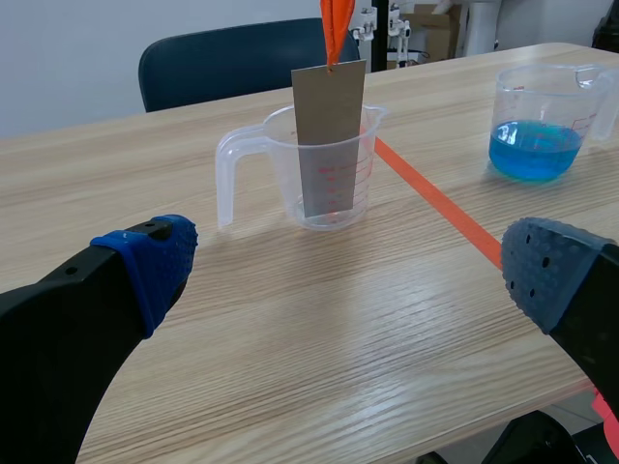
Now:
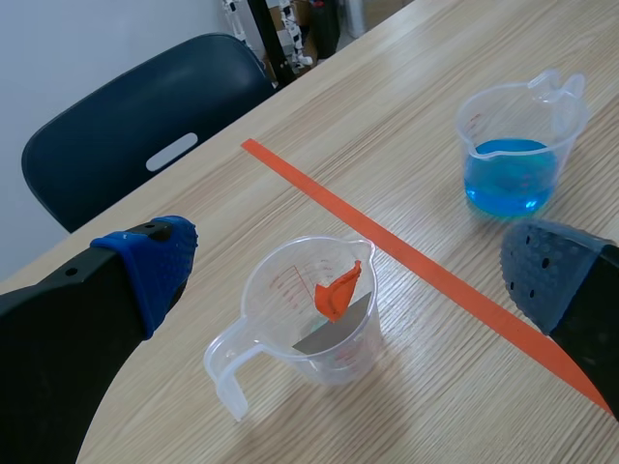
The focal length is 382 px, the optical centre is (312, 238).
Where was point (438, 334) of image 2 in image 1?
[416, 228]
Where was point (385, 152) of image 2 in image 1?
[433, 122]
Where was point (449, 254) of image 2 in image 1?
[453, 188]
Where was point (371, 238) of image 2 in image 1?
[392, 164]
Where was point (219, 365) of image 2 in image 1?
[226, 155]
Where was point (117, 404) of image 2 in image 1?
[131, 203]
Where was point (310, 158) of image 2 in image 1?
hidden
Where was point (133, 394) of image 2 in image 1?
[147, 201]
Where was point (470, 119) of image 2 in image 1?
[512, 87]
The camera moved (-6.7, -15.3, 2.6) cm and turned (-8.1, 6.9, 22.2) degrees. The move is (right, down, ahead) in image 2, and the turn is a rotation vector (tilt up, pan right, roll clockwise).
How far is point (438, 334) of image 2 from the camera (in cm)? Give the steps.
Match in image 1: (416, 228)
Lens distortion: small
Corrected for the turn = (416, 228) rotated by (8.1, -6.9, -22.2) degrees = (349, 146)
Disparity in y = 146 − 334 = -188 px
Pixels from centre = 146 − 238 = -92 px
Depth = (focal length × move down − pixels from centre × move ahead) ÷ disparity = (382 × (-15.3) − (-92) × 2.6) ÷ (-188) = (-5844.6 − (-239.2)) ÷ (-188) = -5605.4 ÷ (-188) = 29.8 cm
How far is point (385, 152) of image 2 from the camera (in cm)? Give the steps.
Match in image 1: (433, 122)
Lens distortion: small
Corrected for the turn = (433, 122) rotated by (8.1, -6.9, -22.2) degrees = (326, 34)
Disparity in y = 34 − 152 = -118 px
Pixels from centre = 34 − 238 = -204 px
Depth = (focal length × move down − pixels from centre × move ahead) ÷ disparity = (382 × (-15.3) − (-204) × 2.6) ÷ (-118) = (-5844.6 − (-530.4)) ÷ (-118) = -5314.2 ÷ (-118) = 45.0 cm
